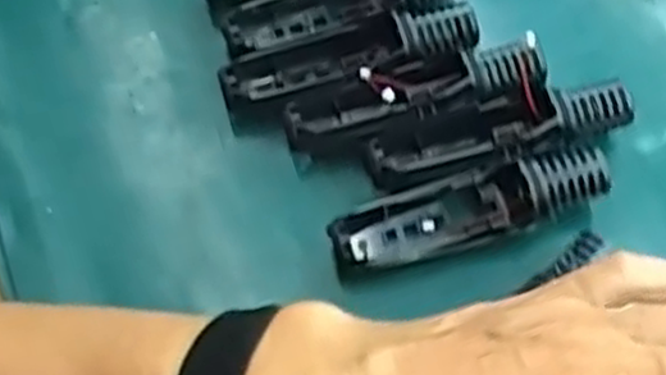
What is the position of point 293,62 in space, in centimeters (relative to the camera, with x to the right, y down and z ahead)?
(-1.9, -6.0, 45.8)

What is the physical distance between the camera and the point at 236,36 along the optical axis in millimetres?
458

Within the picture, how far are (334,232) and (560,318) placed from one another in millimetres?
124

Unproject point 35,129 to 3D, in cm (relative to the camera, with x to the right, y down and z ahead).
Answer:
(-13.7, -2.7, 44.9)

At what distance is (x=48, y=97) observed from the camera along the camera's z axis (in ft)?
1.509

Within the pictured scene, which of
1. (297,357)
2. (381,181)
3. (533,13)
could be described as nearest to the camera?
(297,357)

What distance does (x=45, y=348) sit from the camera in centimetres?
31.9

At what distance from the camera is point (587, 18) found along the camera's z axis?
1.573ft

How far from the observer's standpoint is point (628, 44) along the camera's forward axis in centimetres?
47.4

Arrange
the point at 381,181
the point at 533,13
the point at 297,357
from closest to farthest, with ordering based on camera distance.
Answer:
the point at 297,357 → the point at 381,181 → the point at 533,13

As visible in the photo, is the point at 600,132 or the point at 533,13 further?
the point at 533,13

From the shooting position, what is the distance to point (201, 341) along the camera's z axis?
1.038 feet

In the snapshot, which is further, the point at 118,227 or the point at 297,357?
the point at 118,227

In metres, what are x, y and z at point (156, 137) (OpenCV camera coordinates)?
(-0.080, -0.023, 0.439)

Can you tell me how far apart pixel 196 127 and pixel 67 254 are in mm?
81

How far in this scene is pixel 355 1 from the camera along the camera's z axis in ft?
1.521

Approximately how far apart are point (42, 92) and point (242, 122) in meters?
0.099

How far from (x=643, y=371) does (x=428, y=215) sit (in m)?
0.152

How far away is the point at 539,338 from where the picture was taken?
0.298 metres

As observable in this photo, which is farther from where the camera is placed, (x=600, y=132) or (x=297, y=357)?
(x=600, y=132)

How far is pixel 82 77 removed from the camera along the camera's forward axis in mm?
464

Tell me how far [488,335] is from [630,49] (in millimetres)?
231

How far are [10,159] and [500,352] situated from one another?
0.256 m
